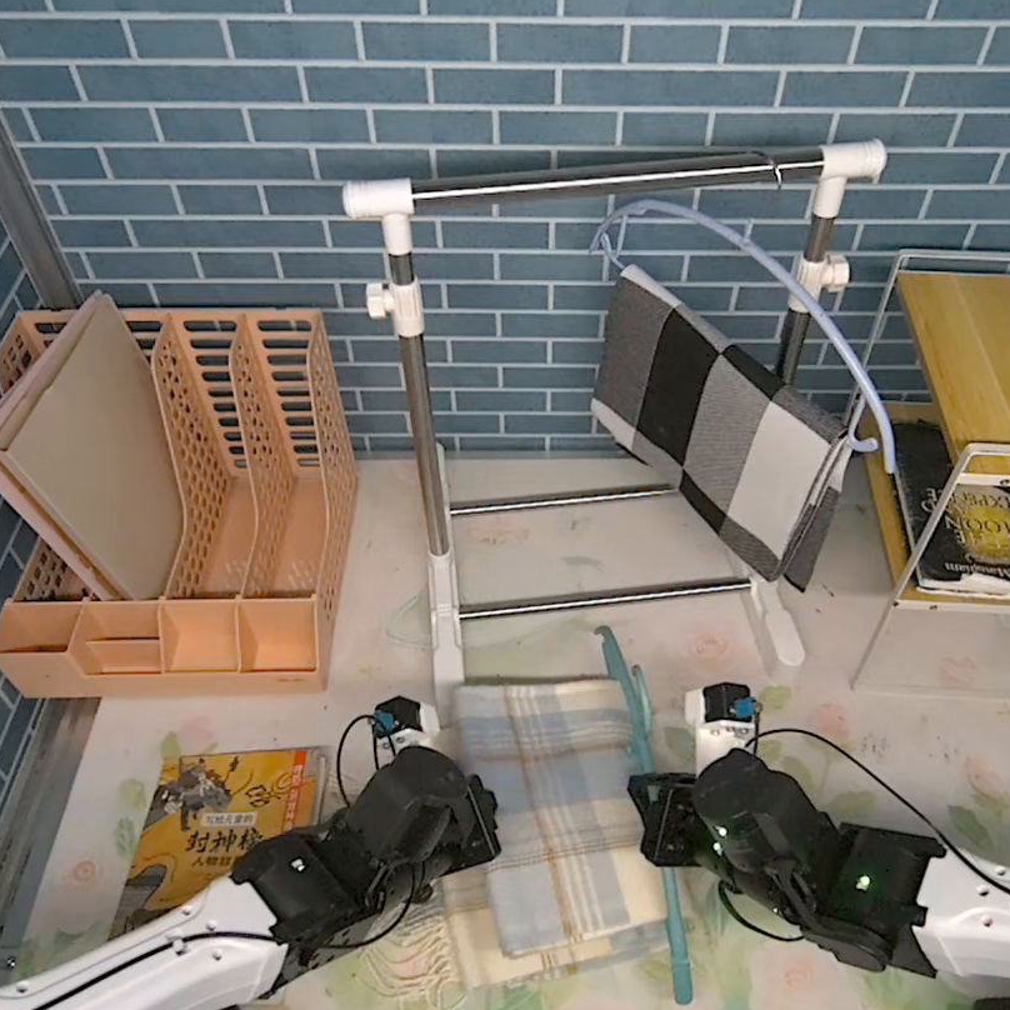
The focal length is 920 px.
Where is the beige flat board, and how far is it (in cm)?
(94, 466), 103.6 cm
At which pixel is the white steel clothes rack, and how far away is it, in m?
(444, 605), 1.032 m
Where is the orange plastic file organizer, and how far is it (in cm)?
(260, 504), 104.2 cm
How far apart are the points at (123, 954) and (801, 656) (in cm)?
71.3
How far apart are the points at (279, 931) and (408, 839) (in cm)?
10.4
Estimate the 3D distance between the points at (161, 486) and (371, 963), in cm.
55.7
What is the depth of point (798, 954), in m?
0.838
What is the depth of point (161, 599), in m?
0.974
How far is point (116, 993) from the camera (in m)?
0.491
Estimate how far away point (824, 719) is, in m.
0.997
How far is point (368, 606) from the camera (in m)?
1.074
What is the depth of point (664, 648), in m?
1.056
